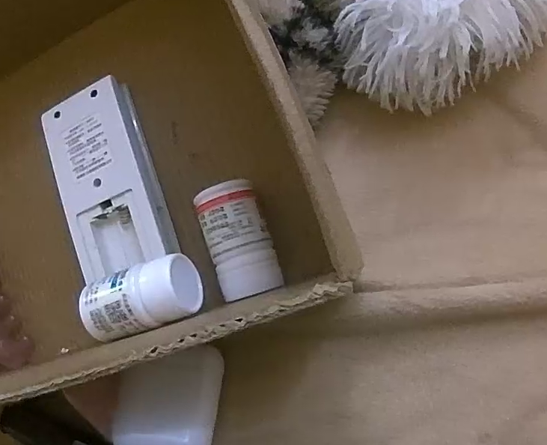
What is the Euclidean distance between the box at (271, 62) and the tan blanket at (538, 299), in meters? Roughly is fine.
0.13 m
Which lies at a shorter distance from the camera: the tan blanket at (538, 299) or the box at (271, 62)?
The box
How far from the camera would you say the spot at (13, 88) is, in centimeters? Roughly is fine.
24 cm
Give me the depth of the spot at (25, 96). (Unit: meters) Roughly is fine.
0.23 m
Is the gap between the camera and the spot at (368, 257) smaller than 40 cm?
Yes
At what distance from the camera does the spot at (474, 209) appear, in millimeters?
182 mm
